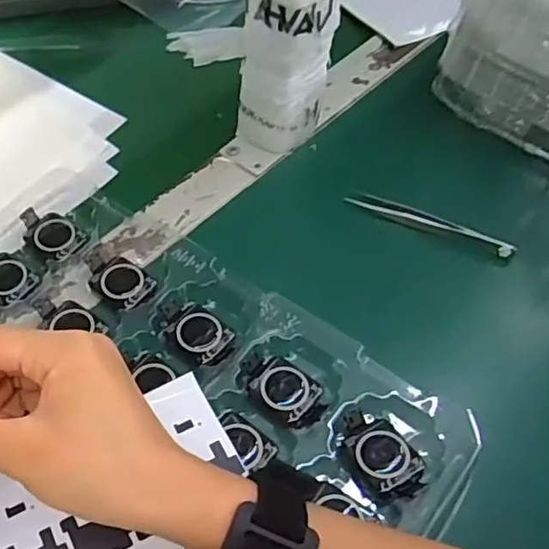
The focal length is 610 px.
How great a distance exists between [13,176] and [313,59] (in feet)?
0.79

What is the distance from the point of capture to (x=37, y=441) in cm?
22.1

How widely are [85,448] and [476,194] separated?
37.4cm

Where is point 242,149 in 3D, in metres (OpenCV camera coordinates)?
(-0.027, -0.095, 0.484)

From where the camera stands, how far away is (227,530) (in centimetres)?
23.0

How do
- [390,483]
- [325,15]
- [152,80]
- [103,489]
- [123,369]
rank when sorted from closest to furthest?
[103,489] → [123,369] → [390,483] → [325,15] → [152,80]

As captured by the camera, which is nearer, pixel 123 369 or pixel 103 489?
pixel 103 489

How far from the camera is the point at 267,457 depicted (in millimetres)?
333

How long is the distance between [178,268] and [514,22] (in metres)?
0.27

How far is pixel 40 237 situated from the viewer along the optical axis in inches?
16.18

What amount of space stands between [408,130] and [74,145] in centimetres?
26.7

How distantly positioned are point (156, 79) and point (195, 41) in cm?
17.7

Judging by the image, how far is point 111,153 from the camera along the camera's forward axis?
486mm

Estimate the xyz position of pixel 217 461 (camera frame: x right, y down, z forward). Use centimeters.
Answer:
(-3.0, 10.0, 31.7)

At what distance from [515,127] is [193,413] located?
325 mm

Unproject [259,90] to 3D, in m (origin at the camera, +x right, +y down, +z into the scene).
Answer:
(-0.013, -0.128, 0.448)

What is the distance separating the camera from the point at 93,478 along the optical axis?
0.730 feet

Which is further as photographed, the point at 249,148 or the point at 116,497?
the point at 249,148

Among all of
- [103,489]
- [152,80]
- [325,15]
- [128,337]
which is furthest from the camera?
[152,80]

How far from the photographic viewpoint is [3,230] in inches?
16.23

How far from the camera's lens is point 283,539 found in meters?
0.23

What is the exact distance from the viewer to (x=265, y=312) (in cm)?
38.2

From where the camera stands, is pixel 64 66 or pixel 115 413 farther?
pixel 64 66
